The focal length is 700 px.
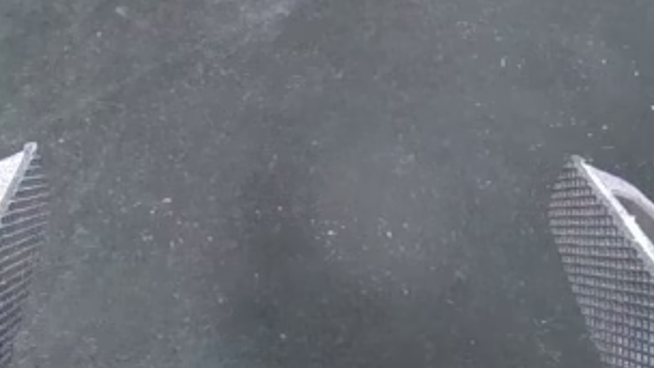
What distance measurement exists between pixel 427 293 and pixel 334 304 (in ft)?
0.089

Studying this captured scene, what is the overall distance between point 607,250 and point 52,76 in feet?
0.572

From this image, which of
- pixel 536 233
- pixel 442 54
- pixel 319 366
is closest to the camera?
pixel 319 366

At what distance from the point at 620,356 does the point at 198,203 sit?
0.424 ft

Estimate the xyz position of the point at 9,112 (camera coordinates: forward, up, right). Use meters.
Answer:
(0.212, 0.023, -0.100)

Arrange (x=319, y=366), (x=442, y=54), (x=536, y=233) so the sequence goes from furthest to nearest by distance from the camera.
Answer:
(x=442, y=54) → (x=536, y=233) → (x=319, y=366)

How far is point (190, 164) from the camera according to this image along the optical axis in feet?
0.698

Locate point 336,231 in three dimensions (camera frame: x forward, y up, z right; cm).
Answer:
(21.0, -1.4, 0.2)

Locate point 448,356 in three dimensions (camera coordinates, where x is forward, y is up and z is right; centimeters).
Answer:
(19.8, -4.8, 3.3)

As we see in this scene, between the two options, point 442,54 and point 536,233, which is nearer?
point 536,233

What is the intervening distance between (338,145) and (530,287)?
70mm

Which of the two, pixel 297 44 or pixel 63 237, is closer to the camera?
pixel 63 237

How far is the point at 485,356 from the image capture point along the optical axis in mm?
200

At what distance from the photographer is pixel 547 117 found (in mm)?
235

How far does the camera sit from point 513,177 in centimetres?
22.4

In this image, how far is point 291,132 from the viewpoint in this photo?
0.222 metres

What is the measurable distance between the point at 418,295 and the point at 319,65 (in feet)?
0.268

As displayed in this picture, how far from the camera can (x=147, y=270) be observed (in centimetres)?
19.7

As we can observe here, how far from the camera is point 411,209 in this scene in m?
0.216

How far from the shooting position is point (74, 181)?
0.674 ft

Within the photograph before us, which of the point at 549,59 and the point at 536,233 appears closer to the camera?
the point at 536,233

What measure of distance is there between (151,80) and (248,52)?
3.3 centimetres

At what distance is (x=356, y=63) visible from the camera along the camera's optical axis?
235 mm
